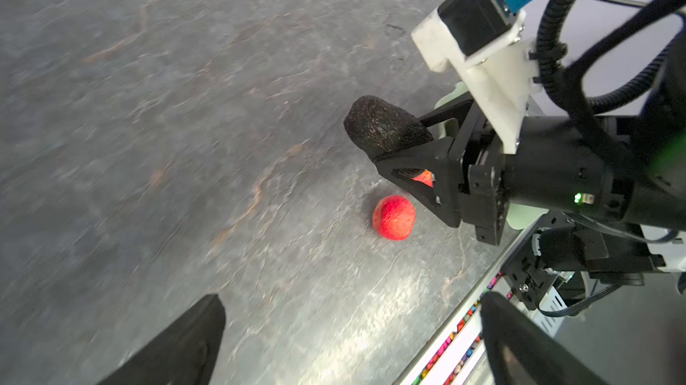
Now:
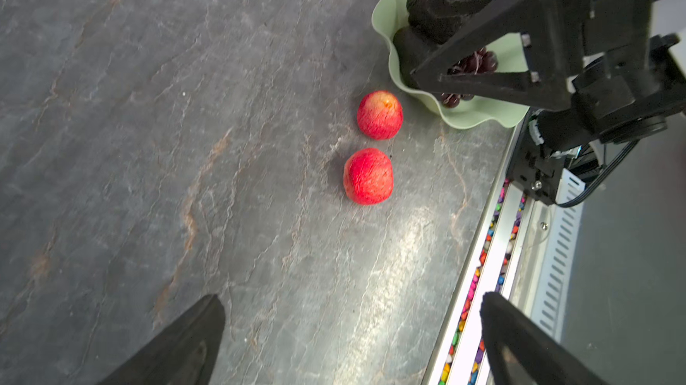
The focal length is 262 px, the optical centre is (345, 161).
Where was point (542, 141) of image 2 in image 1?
[539, 254]
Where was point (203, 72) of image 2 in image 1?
[303, 93]
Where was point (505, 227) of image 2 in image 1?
hidden
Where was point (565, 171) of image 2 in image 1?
[552, 289]
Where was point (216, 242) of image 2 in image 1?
[270, 215]
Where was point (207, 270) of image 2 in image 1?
[257, 231]
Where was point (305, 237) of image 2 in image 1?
[331, 242]
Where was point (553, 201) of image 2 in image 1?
[536, 307]
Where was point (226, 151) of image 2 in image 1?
[299, 154]
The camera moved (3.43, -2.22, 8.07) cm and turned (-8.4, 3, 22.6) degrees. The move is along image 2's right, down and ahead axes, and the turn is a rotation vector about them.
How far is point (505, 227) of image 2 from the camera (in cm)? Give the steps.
In image 1: hidden, so can't triangulate
Estimated depth ≈ 33.1 cm
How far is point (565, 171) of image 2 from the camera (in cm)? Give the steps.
In image 1: (552, 289)
Lens distortion: small, but non-square pixels can throw off triangulation
Estimated depth ≈ 37.9 cm
